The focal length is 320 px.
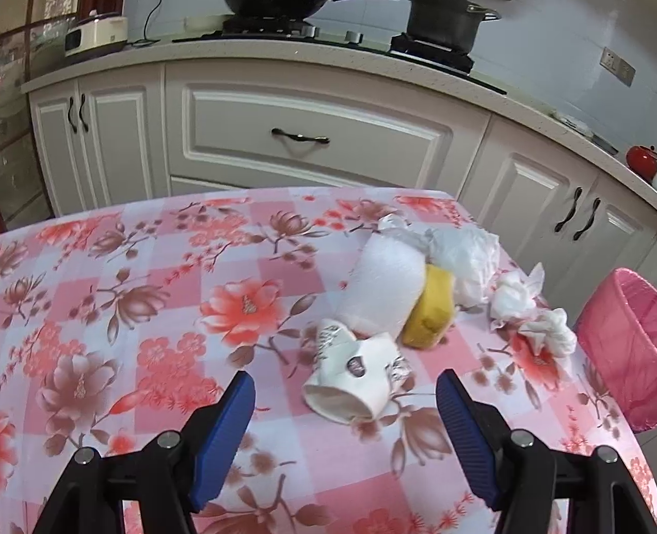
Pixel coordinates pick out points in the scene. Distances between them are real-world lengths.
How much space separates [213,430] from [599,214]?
0.858 m

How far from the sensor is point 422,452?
0.624 feet

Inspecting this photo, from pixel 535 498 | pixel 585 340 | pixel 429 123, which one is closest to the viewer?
pixel 535 498

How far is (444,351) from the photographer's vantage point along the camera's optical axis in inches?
10.34

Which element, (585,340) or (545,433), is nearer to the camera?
(545,433)

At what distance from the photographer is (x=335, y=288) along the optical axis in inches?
11.90

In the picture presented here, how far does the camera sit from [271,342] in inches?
9.70

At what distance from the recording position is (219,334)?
244 millimetres

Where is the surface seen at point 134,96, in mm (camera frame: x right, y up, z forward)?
(-516, 464, 643)

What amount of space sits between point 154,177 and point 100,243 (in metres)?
0.599

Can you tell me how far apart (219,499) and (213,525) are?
0.062 ft

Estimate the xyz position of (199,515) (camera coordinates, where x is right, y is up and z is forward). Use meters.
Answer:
(-0.082, -0.147, 0.138)

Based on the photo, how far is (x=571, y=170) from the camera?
0.526 meters

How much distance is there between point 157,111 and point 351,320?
2.535 feet

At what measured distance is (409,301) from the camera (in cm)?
23.0

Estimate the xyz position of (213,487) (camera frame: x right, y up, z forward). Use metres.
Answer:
(-0.032, -0.058, 0.066)

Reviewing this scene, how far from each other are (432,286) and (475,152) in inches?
18.73

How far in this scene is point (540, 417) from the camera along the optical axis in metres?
0.217

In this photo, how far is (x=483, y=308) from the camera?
31.4 centimetres

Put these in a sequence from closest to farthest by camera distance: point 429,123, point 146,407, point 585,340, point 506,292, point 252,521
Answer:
1. point 252,521
2. point 146,407
3. point 506,292
4. point 585,340
5. point 429,123

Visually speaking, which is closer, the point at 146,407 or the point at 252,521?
the point at 252,521

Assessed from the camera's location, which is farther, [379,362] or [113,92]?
[113,92]

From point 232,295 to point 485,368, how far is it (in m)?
0.240
